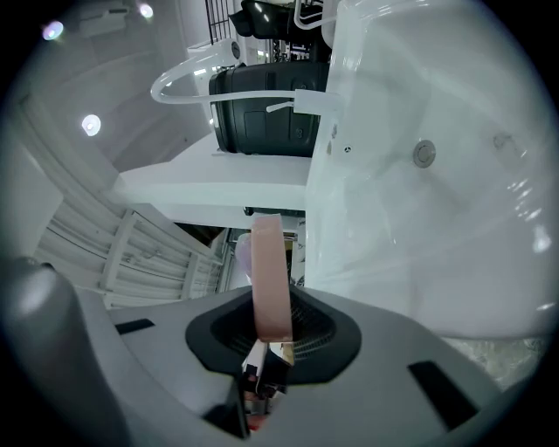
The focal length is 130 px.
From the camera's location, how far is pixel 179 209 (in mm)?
1593

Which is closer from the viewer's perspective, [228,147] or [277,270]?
[277,270]

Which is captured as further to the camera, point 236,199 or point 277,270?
point 236,199

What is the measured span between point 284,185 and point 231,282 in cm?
402.7

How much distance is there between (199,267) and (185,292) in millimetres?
739

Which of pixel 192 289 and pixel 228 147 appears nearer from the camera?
pixel 228 147

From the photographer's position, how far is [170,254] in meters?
2.078

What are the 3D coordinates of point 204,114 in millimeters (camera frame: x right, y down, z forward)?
(-2760, -3967, 3669)

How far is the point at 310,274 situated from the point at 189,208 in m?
1.780

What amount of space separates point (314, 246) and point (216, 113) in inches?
32.73

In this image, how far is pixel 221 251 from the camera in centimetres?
372.0

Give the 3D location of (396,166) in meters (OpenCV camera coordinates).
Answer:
(0.286, -0.136, 0.244)

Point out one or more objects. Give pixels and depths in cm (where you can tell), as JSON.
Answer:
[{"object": "dish", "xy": [269, 261], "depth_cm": 9.2}, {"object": "sink basin", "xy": [437, 218]}]

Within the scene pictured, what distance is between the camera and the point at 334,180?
0.393 m

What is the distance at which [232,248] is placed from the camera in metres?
2.824

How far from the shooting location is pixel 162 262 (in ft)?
6.118

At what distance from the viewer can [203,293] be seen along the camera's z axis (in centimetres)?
295.4

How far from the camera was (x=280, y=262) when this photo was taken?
0.302 ft
